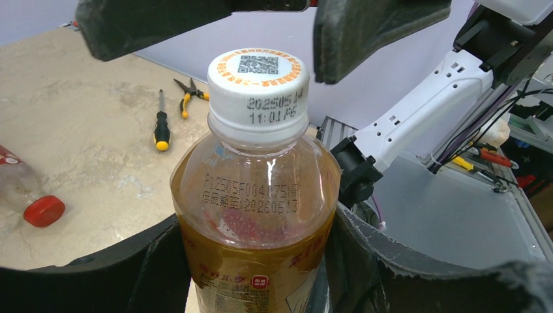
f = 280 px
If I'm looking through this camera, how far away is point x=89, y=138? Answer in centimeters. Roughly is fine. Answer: 49
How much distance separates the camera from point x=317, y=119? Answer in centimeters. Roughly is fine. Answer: 76
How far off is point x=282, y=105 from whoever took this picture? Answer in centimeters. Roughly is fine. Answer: 8
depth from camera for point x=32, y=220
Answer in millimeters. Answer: 350
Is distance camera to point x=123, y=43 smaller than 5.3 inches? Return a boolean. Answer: True
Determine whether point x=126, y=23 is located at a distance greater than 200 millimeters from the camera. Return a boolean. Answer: False
